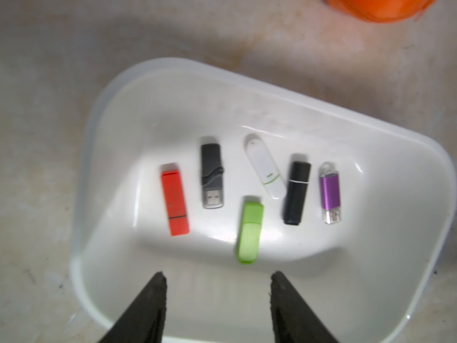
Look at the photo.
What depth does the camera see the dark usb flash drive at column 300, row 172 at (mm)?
179 millimeters

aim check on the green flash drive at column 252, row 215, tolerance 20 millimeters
no

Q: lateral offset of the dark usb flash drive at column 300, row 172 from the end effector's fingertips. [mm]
right 69 millimeters

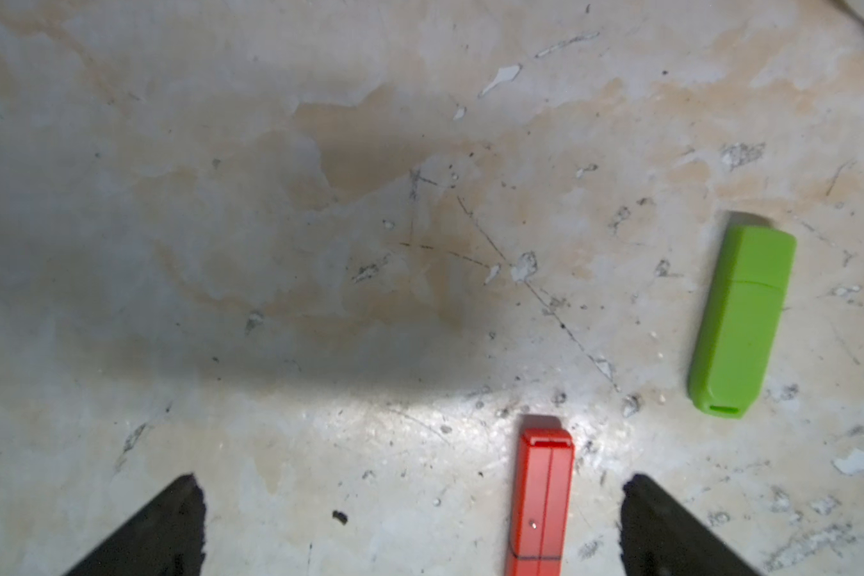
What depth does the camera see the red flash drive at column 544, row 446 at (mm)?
138 millimeters

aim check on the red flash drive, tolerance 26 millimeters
no

